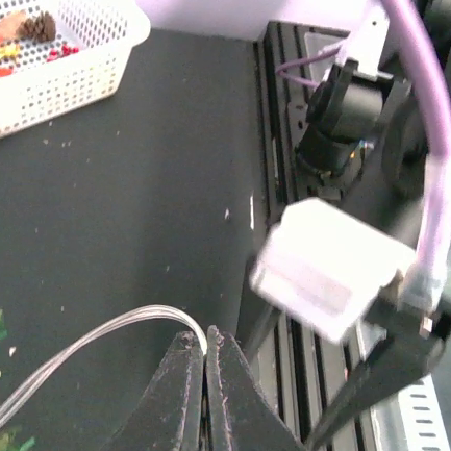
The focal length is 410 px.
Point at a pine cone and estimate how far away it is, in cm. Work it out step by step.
Pixel: (40, 28)
Opposite edges: (20, 27), (55, 27)
Apparent size = 55 − 20 = 35 px
Physical size ≈ 4.8 cm
Distance = focal length × physical size / apparent size = 410 × 4.8 / 35 = 56.2 cm
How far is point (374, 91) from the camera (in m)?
0.397
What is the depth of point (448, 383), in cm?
39.8
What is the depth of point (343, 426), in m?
0.197
